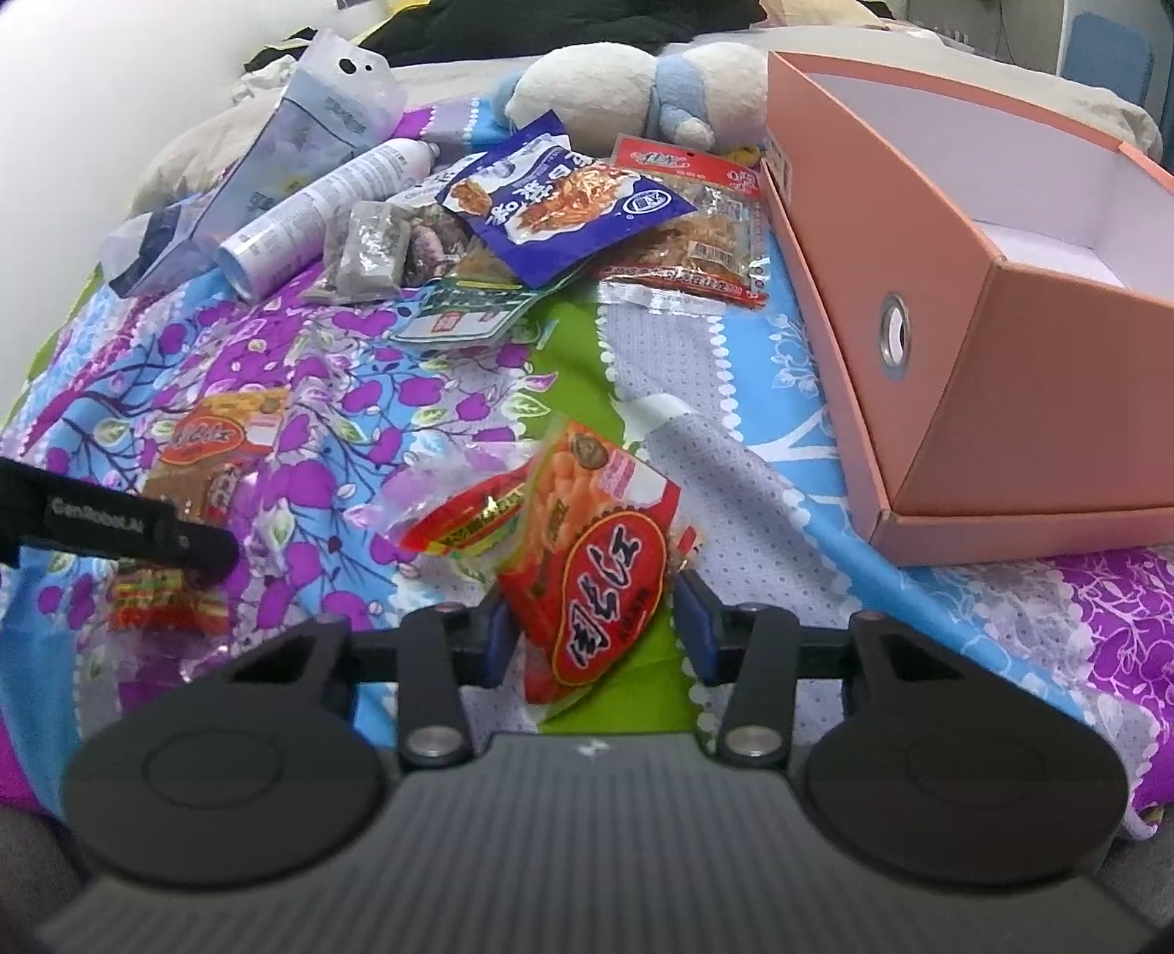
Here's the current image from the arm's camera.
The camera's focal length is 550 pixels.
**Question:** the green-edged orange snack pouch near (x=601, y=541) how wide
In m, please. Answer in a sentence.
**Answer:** Measured across, the green-edged orange snack pouch near (x=601, y=541) comes to 0.041m.

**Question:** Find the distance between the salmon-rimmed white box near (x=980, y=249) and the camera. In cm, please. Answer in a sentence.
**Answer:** The range from the camera to the salmon-rimmed white box near (x=980, y=249) is 9.0cm.

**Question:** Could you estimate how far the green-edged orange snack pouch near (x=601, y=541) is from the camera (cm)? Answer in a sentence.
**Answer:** The camera is separated from the green-edged orange snack pouch near (x=601, y=541) by 14.0cm.

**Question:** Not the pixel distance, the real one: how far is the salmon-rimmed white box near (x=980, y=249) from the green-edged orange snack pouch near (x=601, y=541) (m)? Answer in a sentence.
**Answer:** Going straight from the salmon-rimmed white box near (x=980, y=249) to the green-edged orange snack pouch near (x=601, y=541) covers 0.117m.

